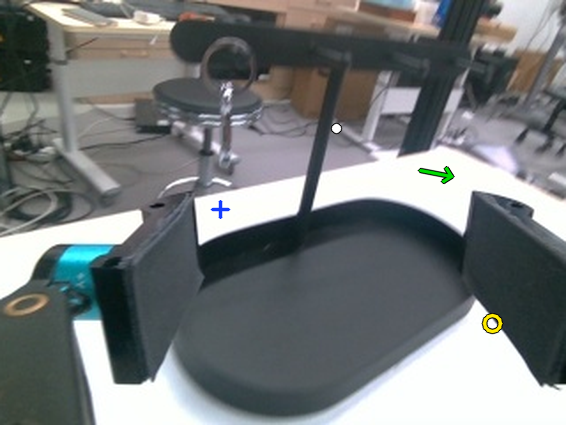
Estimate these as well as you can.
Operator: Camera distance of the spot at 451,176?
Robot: About 0.592 m
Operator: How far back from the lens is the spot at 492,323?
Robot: About 0.327 m
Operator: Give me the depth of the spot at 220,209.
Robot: About 0.443 m
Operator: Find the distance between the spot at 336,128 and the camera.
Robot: About 2.475 m
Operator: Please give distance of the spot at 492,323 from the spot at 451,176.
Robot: About 0.318 m
